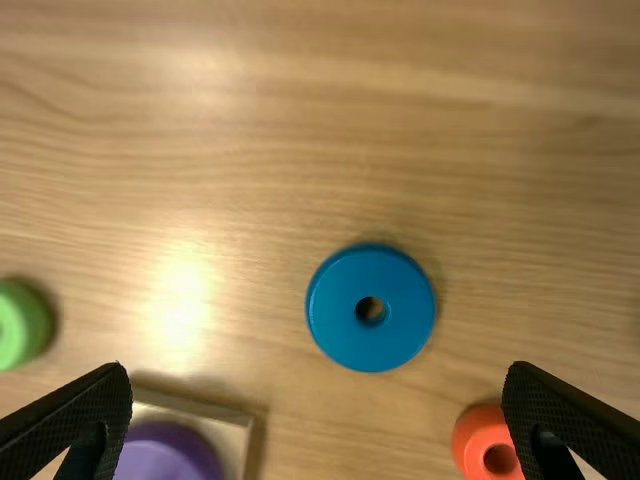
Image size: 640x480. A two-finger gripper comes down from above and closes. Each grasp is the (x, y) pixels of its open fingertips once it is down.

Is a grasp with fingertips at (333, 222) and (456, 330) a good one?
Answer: Yes

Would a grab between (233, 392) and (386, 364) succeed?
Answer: No

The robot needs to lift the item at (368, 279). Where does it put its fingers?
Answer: [[289, 318], [450, 288]]

